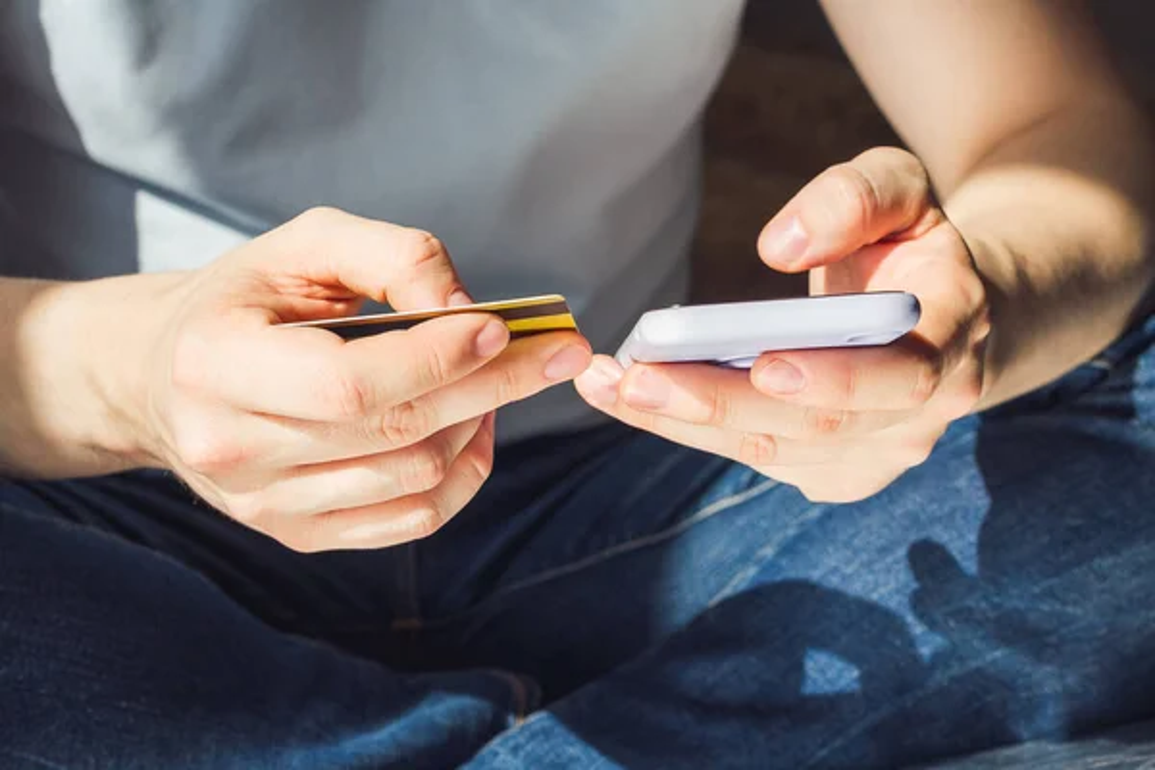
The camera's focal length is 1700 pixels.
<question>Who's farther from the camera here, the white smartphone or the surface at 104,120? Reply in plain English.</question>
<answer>The surface at 104,120 is farther.</answer>
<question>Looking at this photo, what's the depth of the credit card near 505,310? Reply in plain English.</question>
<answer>I'd say 501 mm.</answer>
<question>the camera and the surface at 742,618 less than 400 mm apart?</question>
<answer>No.</answer>
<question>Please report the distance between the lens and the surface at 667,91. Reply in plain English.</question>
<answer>Depth: 704 mm.</answer>
